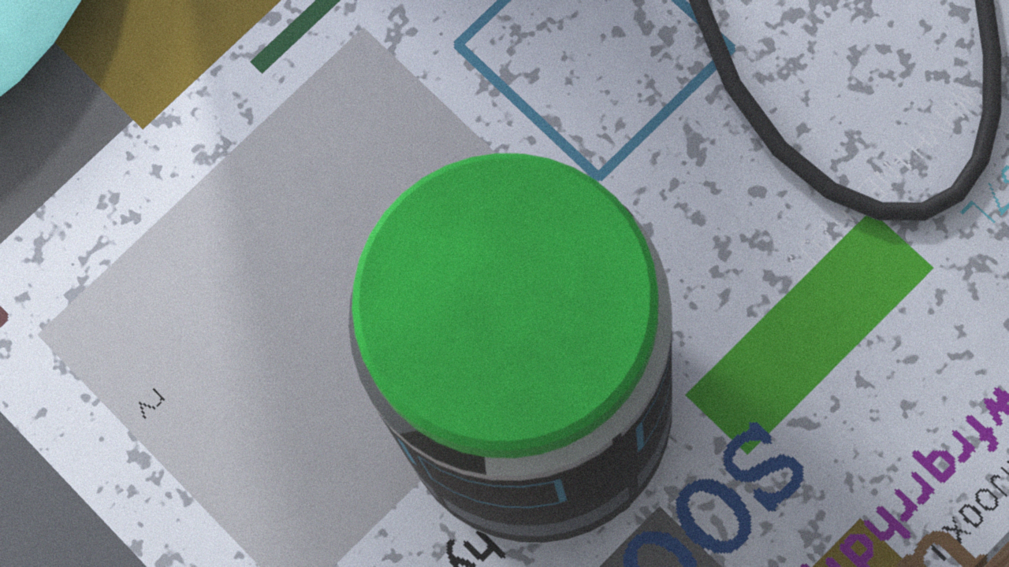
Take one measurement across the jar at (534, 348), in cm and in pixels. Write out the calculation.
Real span ≈ 8.2 cm
Edge pixels: (351, 348), (672, 348)
Span in pixels = 672 - 351 = 321 px
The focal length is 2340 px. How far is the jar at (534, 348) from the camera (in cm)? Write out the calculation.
Distance = focal length × real span / span in pixels = 2340 × 8.2 / 321 = 59.8 cm
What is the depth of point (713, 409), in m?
0.718
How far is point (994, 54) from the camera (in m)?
0.734
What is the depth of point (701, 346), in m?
0.723
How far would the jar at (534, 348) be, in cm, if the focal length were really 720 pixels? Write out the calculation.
Distance = focal length × real span / span in pixels = 720 × 8.2 / 321 = 18.4 cm
